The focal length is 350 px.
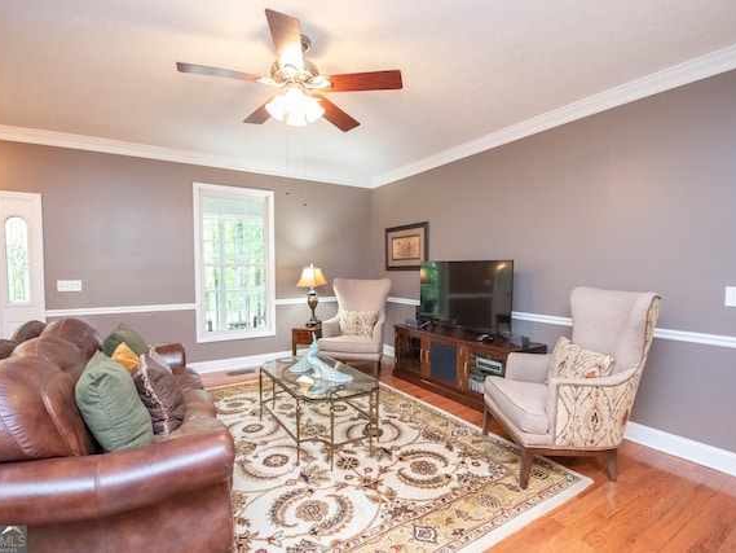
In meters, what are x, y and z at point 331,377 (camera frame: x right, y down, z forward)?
(-0.27, 0.75, 2.57)

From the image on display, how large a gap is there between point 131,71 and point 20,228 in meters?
2.28

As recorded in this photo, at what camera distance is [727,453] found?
2274 millimetres

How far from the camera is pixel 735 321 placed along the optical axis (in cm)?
226

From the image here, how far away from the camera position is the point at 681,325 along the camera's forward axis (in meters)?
2.48

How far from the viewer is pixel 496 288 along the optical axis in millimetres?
3335

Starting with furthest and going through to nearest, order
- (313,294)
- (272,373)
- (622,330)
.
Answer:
(313,294), (272,373), (622,330)

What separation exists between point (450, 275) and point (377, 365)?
1.31m

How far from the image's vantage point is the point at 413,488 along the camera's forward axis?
2042mm

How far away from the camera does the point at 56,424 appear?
1163 mm

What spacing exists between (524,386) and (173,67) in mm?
3254

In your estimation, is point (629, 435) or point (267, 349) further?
point (267, 349)

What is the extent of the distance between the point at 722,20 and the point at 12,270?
18.9 feet

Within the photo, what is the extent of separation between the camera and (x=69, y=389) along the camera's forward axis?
1.33 metres

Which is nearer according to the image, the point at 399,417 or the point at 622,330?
the point at 622,330

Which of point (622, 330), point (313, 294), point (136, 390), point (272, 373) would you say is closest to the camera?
point (136, 390)

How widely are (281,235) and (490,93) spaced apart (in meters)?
3.06

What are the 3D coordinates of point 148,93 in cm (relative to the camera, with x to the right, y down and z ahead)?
(-170, -141, 265)

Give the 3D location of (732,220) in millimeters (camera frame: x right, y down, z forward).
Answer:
(2296, -350, 2265)

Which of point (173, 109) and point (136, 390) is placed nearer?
point (136, 390)

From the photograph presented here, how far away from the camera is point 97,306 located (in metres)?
3.67

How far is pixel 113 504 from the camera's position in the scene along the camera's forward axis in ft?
3.63

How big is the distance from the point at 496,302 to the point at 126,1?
11.0ft
